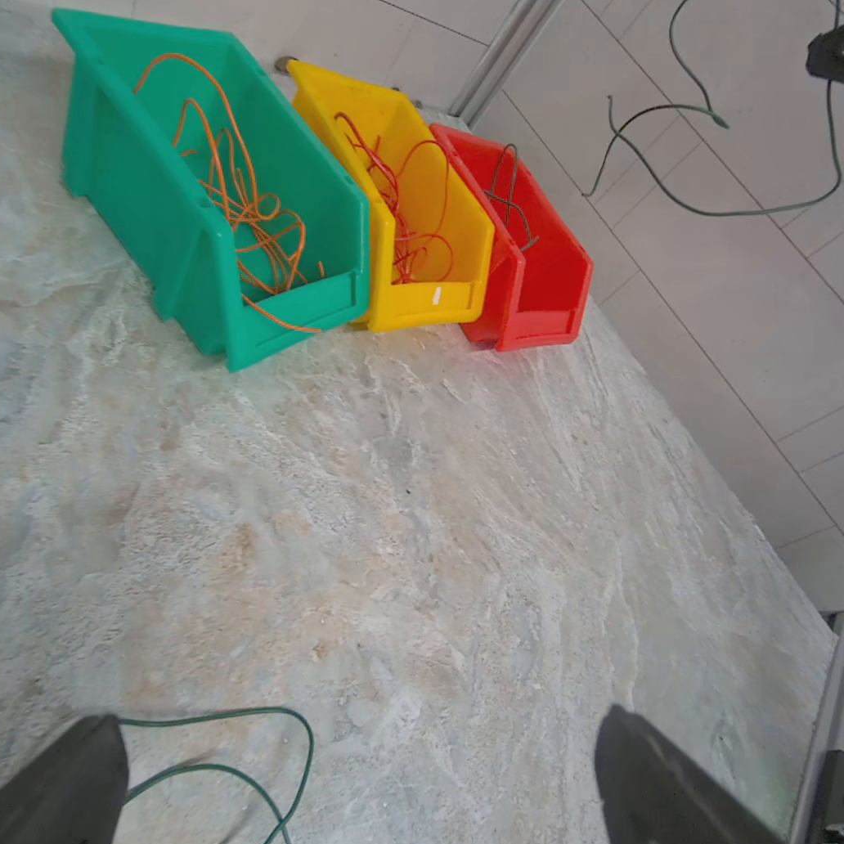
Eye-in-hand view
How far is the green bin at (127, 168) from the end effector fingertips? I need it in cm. It's 28.0 centimeters.
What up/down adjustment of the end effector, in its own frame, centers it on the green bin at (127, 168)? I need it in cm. The gripper should go 7.0 centimeters up.
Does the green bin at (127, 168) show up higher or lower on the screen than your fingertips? The green bin at (127, 168) is higher in the photo.
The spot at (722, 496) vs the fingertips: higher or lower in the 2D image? In the 2D image, the spot at (722, 496) appears higher than the fingertips.
